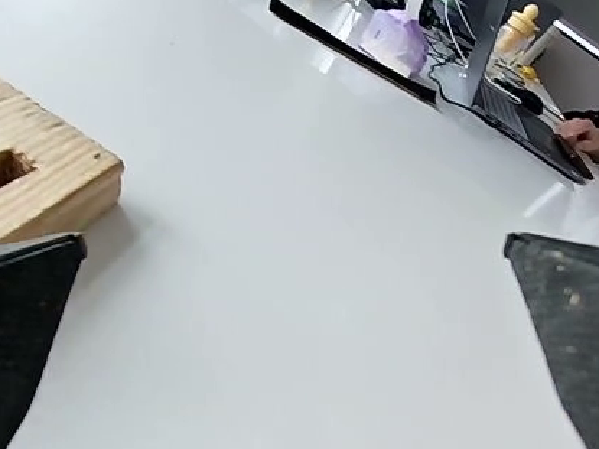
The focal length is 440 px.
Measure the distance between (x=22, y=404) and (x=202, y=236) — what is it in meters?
0.137

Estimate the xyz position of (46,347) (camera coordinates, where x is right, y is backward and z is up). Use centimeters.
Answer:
(-4.8, -8.5, -2.3)

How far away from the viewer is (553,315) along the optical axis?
80mm

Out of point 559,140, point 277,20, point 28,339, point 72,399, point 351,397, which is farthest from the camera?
point 559,140

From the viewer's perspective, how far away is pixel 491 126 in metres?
0.684

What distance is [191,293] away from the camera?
18.5cm

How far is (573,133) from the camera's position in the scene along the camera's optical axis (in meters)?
0.838

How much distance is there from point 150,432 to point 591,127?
0.995 m

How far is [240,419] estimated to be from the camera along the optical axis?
158mm

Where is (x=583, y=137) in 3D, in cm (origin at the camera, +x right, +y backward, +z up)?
(56.3, -85.3, 17.1)

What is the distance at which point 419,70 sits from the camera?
650 mm

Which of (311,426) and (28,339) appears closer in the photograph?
(28,339)

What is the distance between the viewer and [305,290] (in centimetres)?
21.9

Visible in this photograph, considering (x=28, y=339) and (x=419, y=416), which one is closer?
(x=28, y=339)

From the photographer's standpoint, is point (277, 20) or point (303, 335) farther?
point (277, 20)

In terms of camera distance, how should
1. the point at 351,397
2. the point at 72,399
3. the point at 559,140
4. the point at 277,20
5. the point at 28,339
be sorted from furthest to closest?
the point at 559,140 > the point at 277,20 > the point at 351,397 > the point at 72,399 > the point at 28,339

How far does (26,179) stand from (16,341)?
0.101 m

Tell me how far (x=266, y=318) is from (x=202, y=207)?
69mm

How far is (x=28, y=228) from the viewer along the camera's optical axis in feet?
0.489

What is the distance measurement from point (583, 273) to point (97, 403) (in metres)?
0.139

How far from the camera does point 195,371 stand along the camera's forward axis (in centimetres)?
16.3

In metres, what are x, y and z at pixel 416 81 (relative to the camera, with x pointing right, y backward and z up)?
(0.174, -0.645, 0.212)

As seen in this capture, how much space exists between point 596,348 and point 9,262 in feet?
0.314
